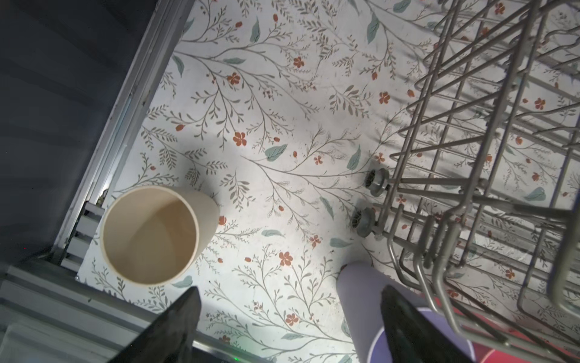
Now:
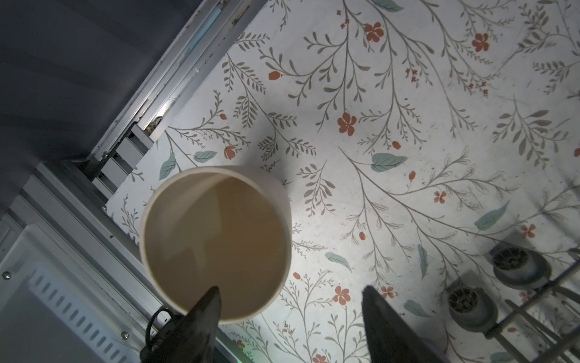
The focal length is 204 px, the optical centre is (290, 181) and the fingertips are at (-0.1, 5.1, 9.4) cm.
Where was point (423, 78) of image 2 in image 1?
[275, 94]
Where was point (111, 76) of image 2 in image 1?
[60, 174]
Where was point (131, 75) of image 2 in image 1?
[75, 168]
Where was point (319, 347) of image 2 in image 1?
[286, 307]
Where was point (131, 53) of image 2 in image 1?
[72, 152]
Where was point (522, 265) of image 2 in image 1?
[373, 179]
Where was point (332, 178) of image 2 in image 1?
[244, 178]
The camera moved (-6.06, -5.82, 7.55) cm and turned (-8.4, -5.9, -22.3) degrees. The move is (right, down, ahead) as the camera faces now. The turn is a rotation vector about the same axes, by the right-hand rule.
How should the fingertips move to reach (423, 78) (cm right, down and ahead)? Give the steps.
Same point in image 1: (275, 94)
Lens distortion: small
Corrected for the turn = (275, 94) rotated by (8.4, 5.9, 22.3) degrees = (338, 61)
Disparity in x = 338 - 423 = -85 px
Pixels from centre = 338 - 290 = 48 px
Depth = (focal length * move right - pixels from centre * move ahead) / disparity = (204 * (-6.06) - 48 * 7.55) / (-85) = (-1236.24 - 362.4) / (-85) = -1598.64 / (-85) = 18.8 cm
Right of the camera ~ 12.3 cm
Down from the camera ~ -8.9 cm
Offset = (right, down, depth) - fingertips = (12.3, -8.9, 18.8) - (-0.1, 5.1, 9.4) = (12.4, -14.0, 9.4) cm
Between the fingers? no
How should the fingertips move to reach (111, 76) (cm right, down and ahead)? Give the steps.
Same point in image 1: (60, 174)
Lens distortion: small, but non-square pixels can throw off triangulation
Depth by eye ~ 20.8 cm
Right of the camera ~ -18.3 cm
Down from the camera ~ -10.1 cm
Offset = (right, down, depth) - fingertips = (-18.3, -10.1, 20.8) - (-0.1, 5.1, 9.4) = (-18.2, -15.2, 11.4) cm
Between the fingers? no
